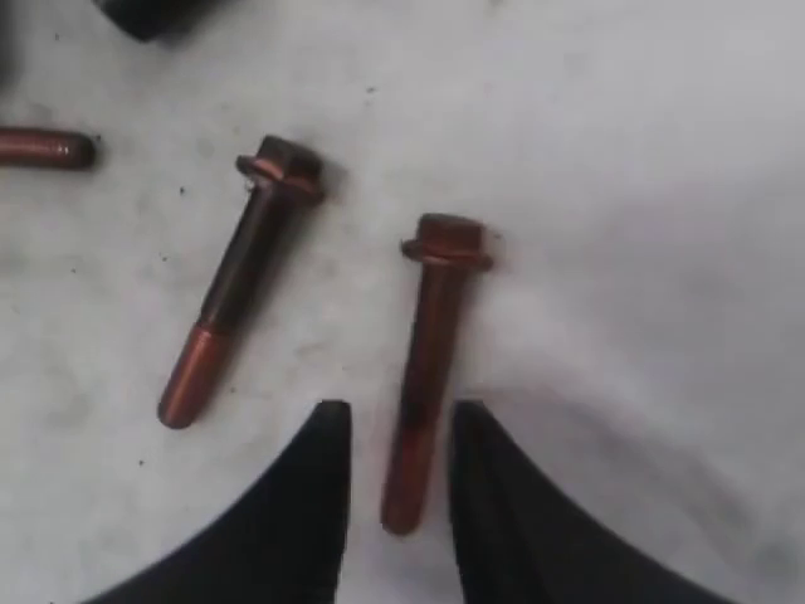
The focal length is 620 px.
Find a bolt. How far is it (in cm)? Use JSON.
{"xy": [283, 173], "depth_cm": 13.5}
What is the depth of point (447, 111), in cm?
14.3
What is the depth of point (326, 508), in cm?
8.6
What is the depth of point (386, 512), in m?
0.147
